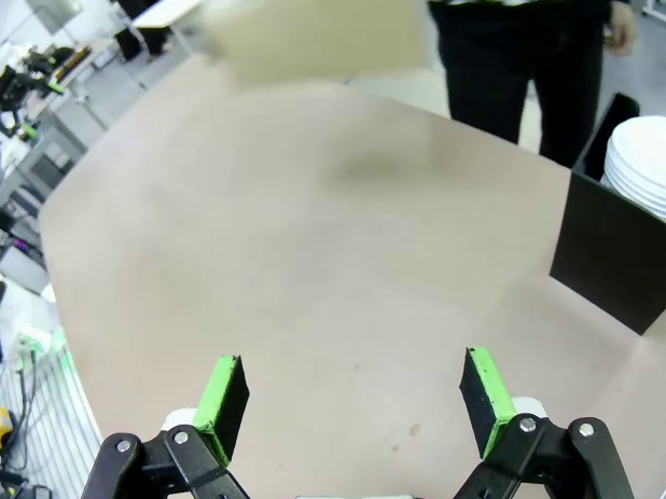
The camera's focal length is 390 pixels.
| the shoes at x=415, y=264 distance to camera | not in view |
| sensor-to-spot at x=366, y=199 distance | 18 inches |
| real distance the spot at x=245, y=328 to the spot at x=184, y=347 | 3 inches |
